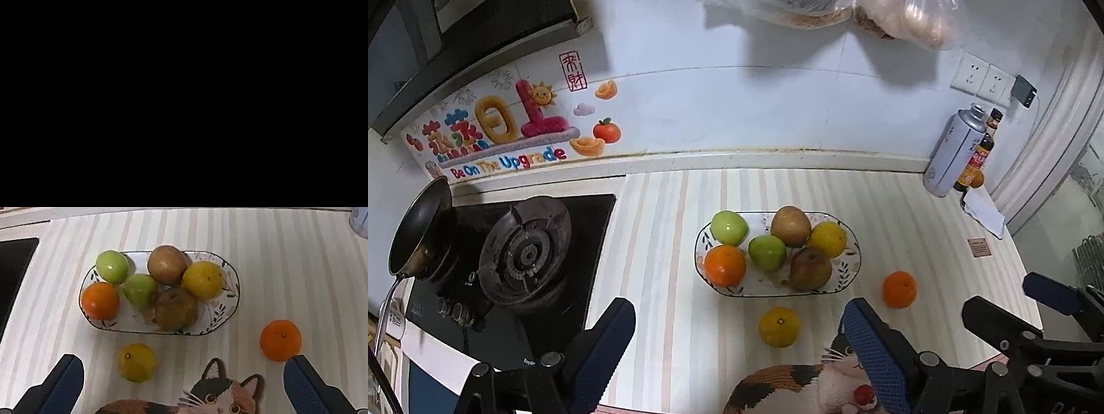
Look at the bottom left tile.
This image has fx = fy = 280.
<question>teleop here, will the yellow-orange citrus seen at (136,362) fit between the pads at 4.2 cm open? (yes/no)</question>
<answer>No</answer>
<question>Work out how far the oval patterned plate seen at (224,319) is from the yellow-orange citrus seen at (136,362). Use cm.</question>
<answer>14.8</answer>
